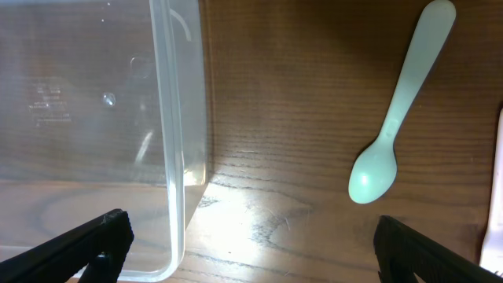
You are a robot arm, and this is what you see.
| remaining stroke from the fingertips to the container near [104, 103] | 0.142 m |
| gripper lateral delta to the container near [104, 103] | 0.128 m left |
